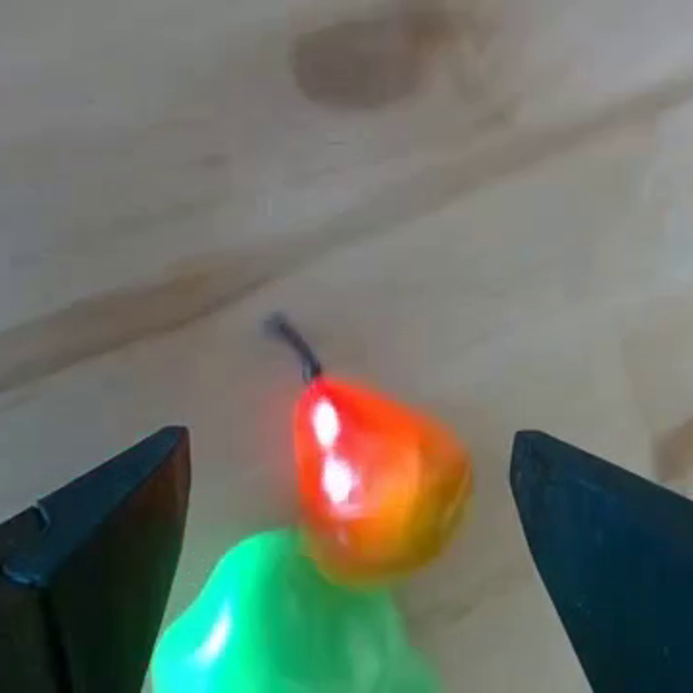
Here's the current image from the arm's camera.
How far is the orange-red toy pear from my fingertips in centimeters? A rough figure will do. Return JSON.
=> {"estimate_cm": 1}
